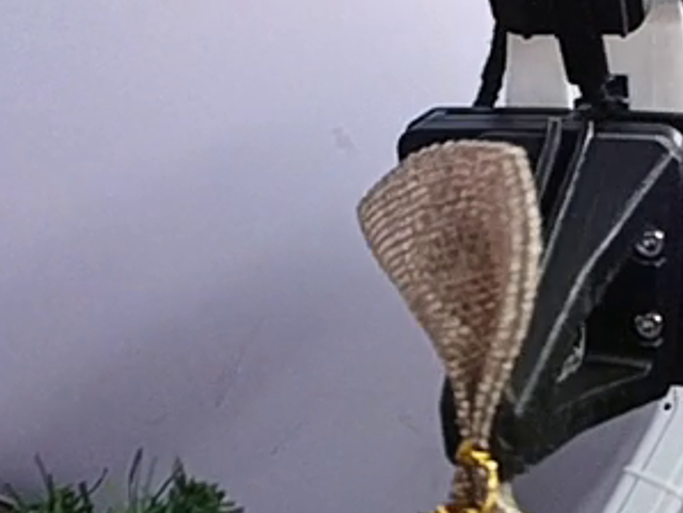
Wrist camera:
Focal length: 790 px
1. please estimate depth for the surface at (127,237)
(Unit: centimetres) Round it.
69 cm
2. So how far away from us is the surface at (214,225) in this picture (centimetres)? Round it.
68 cm
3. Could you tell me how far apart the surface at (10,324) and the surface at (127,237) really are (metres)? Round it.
0.15 m
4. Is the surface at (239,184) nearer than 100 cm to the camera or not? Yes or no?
yes
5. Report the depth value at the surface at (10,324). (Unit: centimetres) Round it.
72 cm
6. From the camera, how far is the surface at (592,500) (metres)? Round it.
0.66 m
